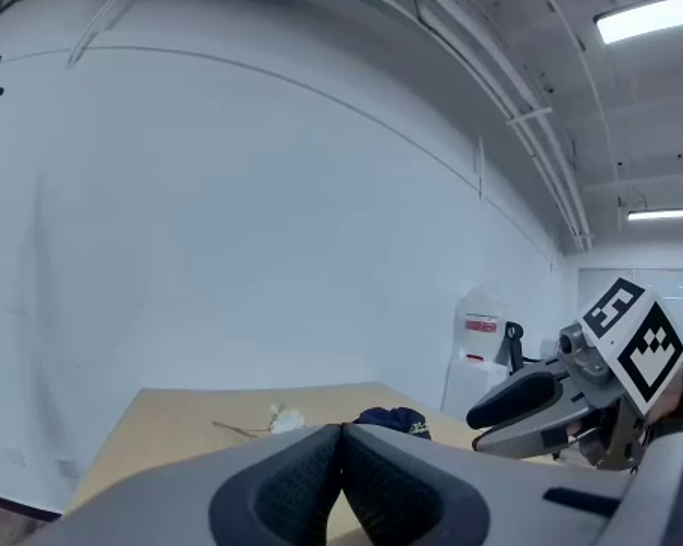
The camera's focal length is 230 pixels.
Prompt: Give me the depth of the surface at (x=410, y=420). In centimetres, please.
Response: 50.3 cm

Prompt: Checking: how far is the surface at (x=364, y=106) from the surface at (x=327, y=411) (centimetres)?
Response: 163.5 cm

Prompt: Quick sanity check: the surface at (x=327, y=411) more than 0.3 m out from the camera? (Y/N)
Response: Y

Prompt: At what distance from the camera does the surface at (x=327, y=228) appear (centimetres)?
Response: 107.9 cm

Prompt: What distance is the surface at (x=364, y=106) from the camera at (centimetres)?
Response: 129.4 cm

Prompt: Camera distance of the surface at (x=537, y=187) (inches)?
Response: 120.1 in

